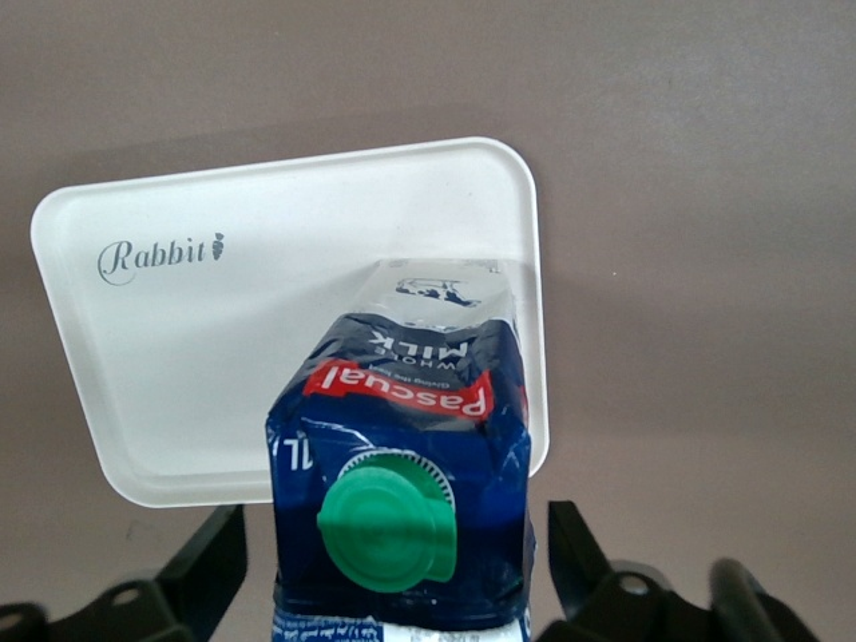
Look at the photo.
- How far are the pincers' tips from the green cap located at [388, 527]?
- The green cap located at [388, 527] is 4.3 cm away.
